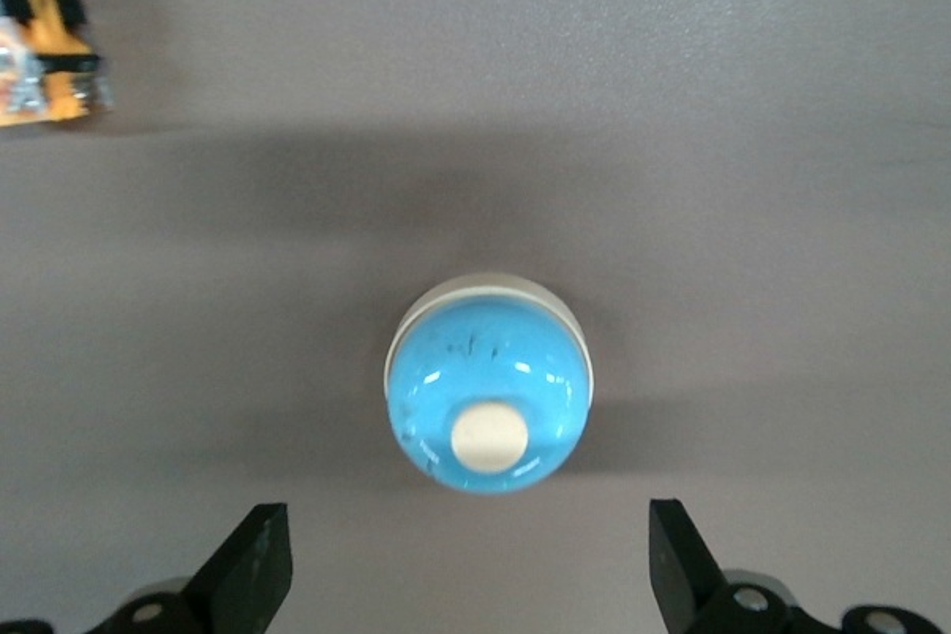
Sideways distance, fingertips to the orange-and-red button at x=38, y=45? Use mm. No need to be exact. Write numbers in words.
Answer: Left: one hundred six millimetres
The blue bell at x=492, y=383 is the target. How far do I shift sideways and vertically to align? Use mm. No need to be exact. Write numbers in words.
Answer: Right: six millimetres, up: thirty-six millimetres
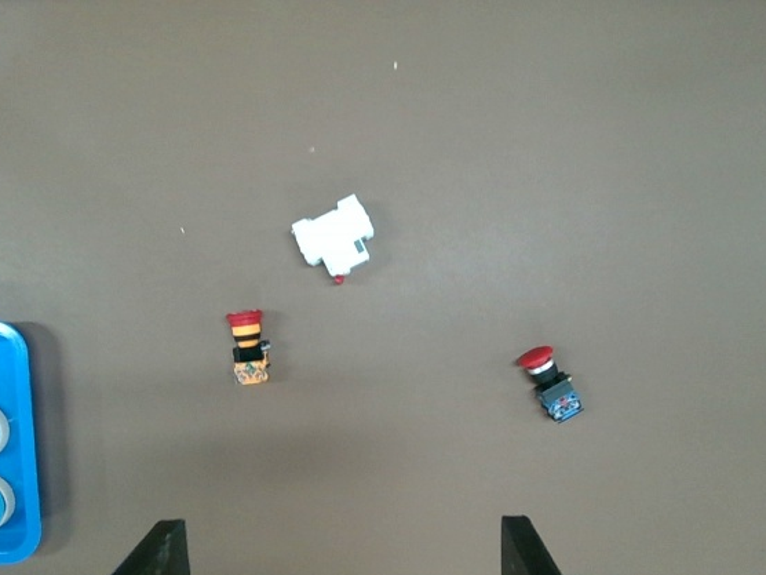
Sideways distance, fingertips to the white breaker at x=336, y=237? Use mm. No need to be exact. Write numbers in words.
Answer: Left: twenty-nine millimetres
